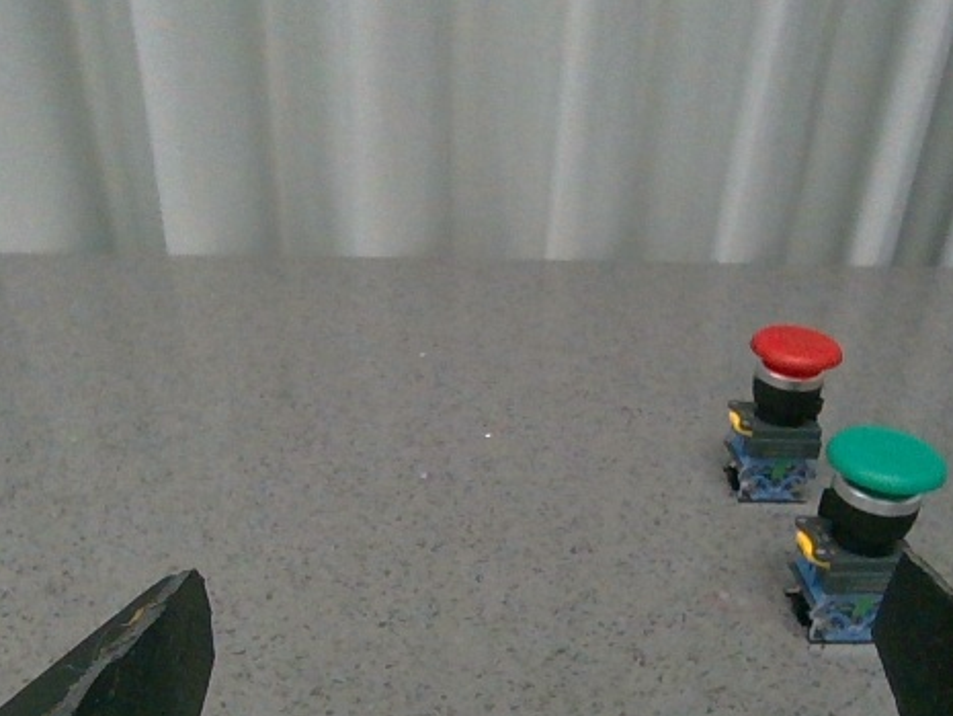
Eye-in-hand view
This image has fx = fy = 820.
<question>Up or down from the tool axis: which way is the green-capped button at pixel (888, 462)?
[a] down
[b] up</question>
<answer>a</answer>
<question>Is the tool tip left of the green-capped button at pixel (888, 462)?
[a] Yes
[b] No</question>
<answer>a</answer>
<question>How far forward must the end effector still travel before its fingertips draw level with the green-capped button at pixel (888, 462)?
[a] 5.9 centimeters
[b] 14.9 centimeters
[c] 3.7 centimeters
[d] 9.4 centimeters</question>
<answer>b</answer>
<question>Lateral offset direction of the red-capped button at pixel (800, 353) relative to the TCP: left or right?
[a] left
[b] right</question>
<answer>b</answer>
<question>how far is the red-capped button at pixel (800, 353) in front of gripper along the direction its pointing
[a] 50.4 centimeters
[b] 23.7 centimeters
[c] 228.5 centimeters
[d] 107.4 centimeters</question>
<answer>b</answer>
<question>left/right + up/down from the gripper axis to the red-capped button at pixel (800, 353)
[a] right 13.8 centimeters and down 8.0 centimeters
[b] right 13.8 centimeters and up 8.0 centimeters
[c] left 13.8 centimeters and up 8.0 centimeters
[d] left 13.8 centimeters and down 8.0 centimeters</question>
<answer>a</answer>
